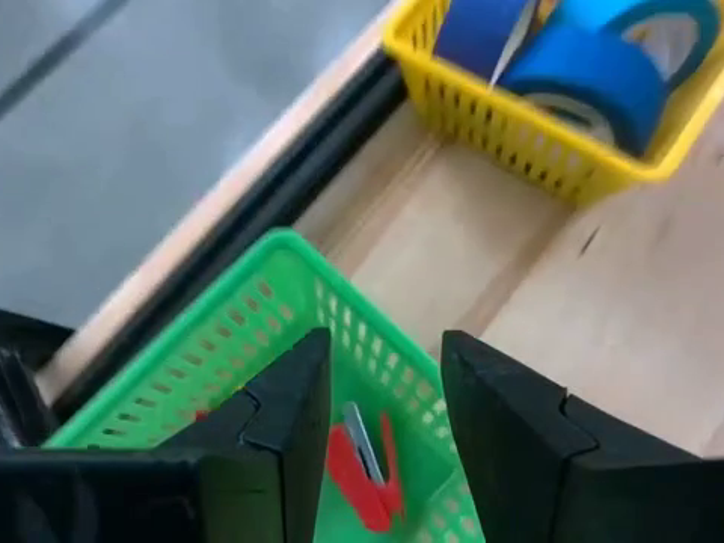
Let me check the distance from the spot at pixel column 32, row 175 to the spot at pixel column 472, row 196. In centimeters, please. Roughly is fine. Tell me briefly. Roughly 144 centimetres.
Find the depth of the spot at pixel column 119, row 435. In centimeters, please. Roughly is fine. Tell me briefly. 16 centimetres.
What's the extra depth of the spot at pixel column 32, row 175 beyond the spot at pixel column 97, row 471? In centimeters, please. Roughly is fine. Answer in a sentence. It's 125 centimetres farther away.
